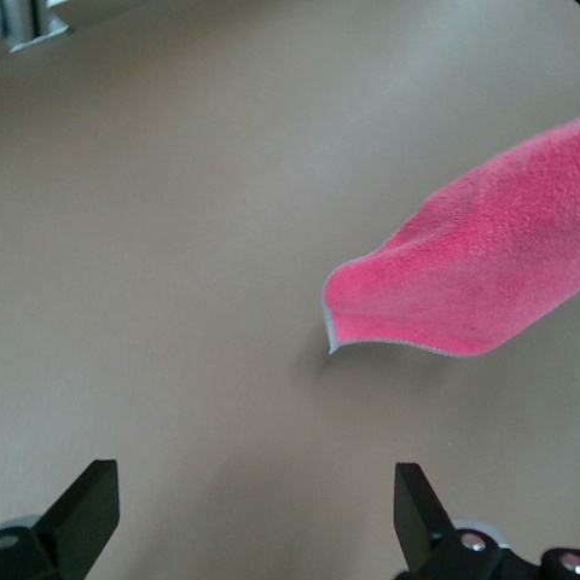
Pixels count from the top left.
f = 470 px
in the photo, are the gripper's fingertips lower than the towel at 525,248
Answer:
yep
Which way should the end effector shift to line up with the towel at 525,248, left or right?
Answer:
right
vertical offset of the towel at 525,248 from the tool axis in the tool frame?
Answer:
up: 3.1 inches
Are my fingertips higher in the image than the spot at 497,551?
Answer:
yep
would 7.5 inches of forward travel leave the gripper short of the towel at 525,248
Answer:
nope
